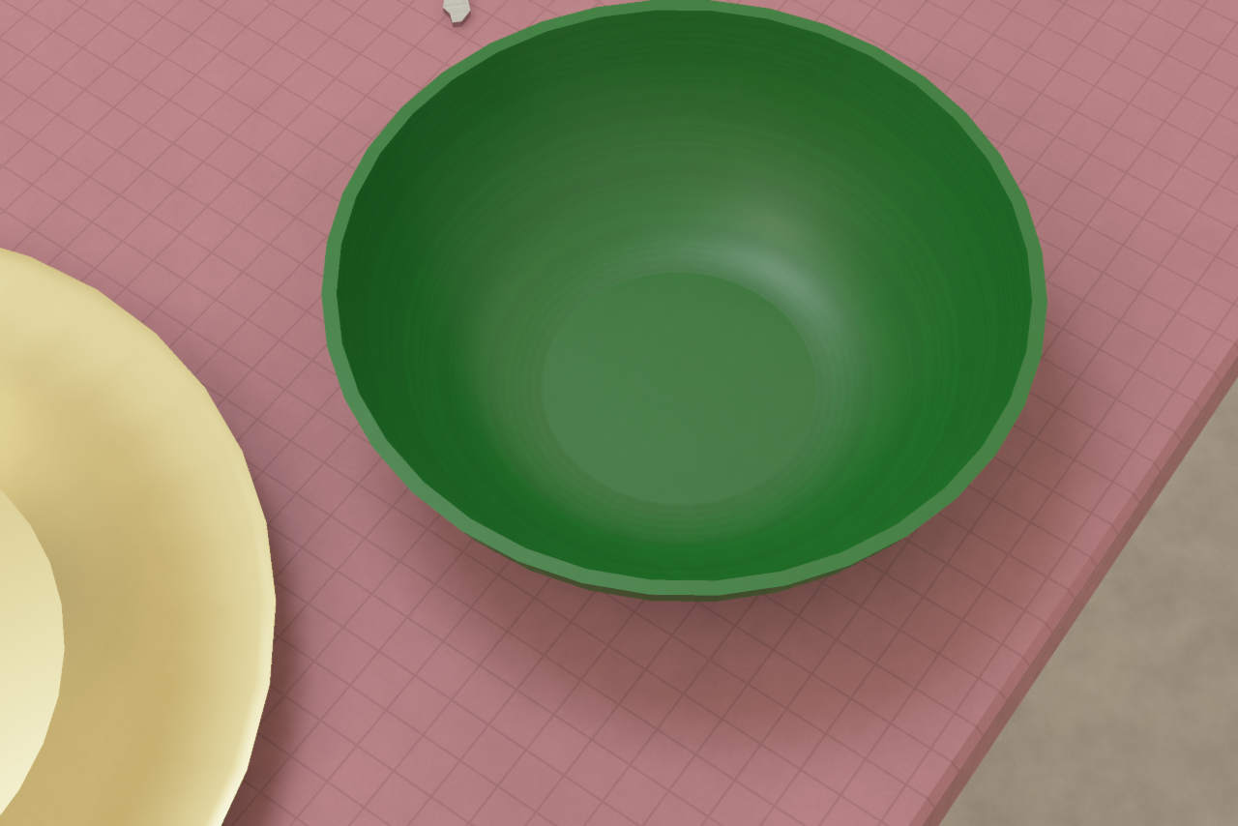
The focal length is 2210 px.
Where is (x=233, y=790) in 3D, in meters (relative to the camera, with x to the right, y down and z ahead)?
(-0.072, 0.071, 0.413)

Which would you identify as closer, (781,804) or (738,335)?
(781,804)

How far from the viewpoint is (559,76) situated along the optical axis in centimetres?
47.9

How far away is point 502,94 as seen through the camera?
475 mm

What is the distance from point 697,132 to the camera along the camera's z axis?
49.0cm

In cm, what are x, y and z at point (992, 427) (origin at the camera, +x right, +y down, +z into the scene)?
(7.1, 0.3, 42.1)

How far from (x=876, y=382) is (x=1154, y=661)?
102.1cm

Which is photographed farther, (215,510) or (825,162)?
(825,162)

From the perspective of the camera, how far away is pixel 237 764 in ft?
1.365

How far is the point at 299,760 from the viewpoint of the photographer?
0.434 metres

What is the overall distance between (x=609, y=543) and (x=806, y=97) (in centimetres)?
10.9

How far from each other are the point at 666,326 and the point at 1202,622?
3.437 feet

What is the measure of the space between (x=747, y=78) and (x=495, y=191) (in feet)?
0.198

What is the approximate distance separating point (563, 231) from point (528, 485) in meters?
0.064

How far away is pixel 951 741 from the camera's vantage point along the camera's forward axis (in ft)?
1.431

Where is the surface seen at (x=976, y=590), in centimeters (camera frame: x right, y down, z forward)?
(7.3, 3.6, 45.3)

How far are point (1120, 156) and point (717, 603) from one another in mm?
150

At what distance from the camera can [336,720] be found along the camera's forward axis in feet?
1.440

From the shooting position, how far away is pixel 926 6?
53.6cm

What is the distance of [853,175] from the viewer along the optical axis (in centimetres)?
48.1
